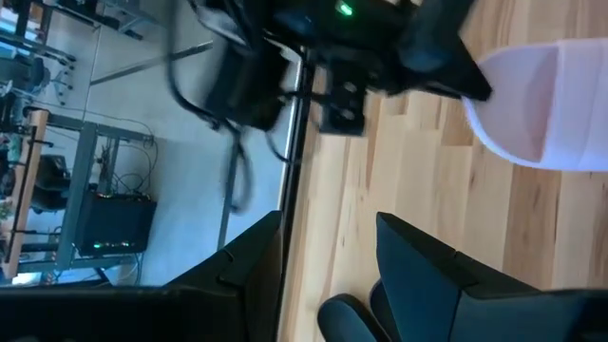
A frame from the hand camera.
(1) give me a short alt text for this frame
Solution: A dark robot arm reaches toward a pale pink item over a wood-grain surface, with a cluttered workspace behind.
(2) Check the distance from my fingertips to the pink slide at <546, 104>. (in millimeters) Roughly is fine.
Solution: 203 mm.
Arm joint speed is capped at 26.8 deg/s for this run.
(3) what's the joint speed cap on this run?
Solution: 26.8 deg/s
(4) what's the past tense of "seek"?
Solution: sought
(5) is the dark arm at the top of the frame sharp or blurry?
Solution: It's blurry, especially on its left side, probably from motion.
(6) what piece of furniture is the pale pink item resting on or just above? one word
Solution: Table
